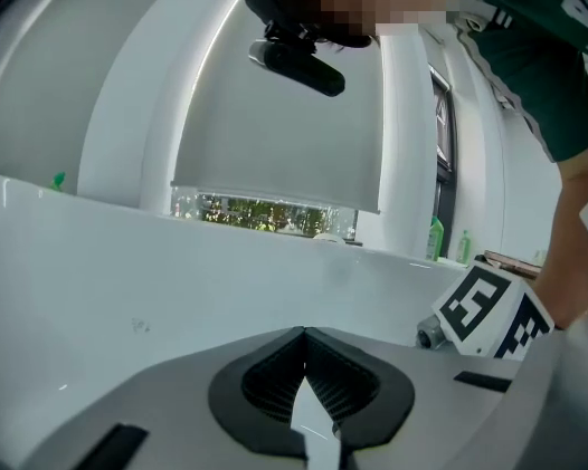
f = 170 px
The spot at pixel (243, 114) closer than the spot at pixel (361, 203)? Return a boolean.
Answer:
true
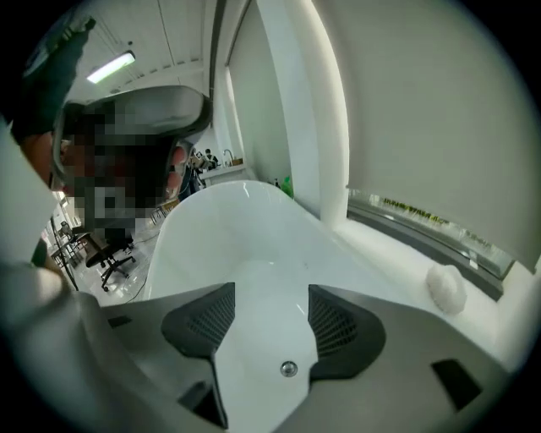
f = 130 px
The spot at pixel (295, 271) closer than the spot at pixel (265, 276)? Return a boolean.
Answer:
true
